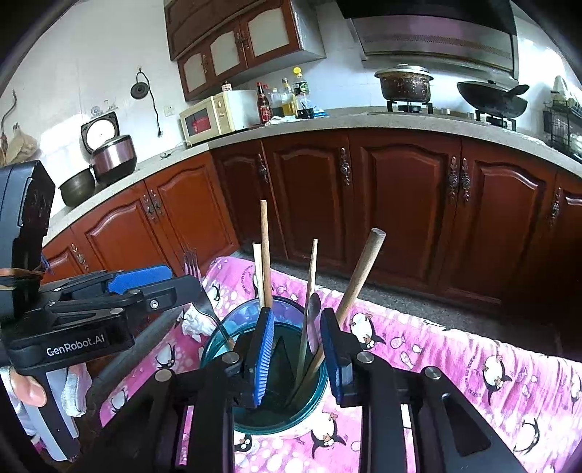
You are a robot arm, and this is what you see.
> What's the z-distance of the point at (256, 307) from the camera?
around 21.4 centimeters
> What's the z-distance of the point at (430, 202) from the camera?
around 67.2 centimeters
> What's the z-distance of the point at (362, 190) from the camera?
around 80.4 centimeters
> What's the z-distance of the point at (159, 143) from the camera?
around 126.3 centimeters
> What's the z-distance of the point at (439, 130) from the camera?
around 49.4 centimeters
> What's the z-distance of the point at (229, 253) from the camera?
around 144.2 centimeters
